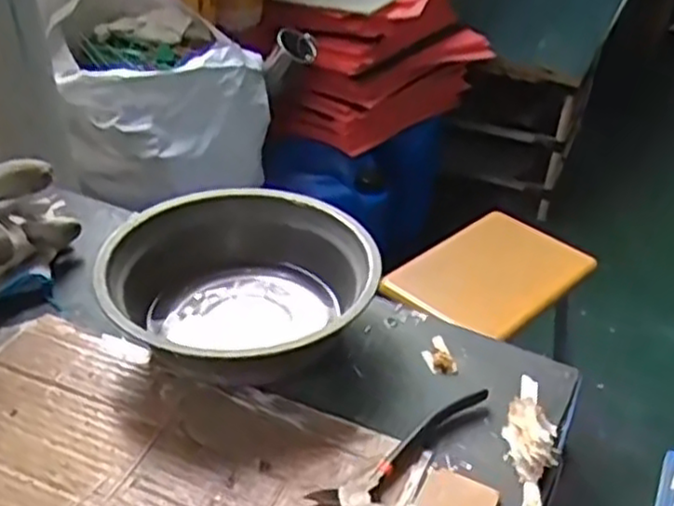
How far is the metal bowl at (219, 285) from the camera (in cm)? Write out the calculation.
Edges: (92, 281), (379, 281)
Real span ≈ 21.0 cm
Span in the image = 379 - 92 = 287 px
Focal length ≈ 740 px
Distance from the camera = focal length * real span / span in the image = 740 * 21.0 / 287 = 54.1 cm
